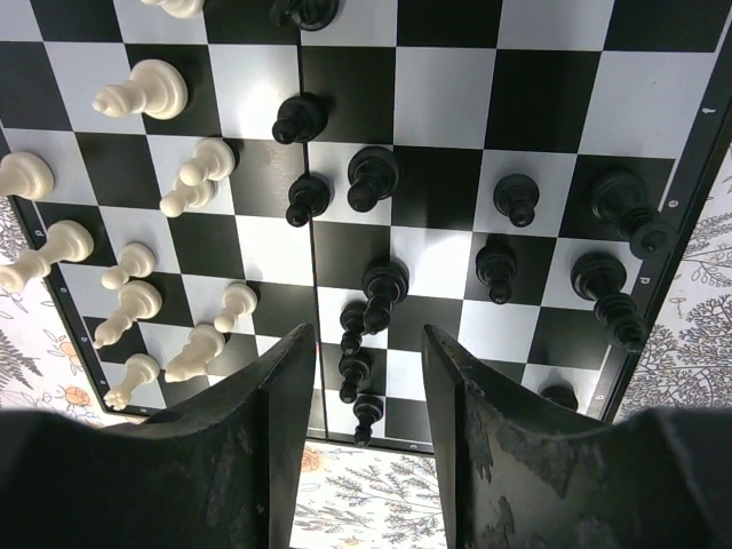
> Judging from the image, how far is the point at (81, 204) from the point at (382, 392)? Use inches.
6.4
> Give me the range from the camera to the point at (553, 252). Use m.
0.171
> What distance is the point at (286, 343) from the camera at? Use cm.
12.4
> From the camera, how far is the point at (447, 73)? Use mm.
145
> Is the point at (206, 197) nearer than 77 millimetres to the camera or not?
No
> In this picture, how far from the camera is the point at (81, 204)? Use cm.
19.4
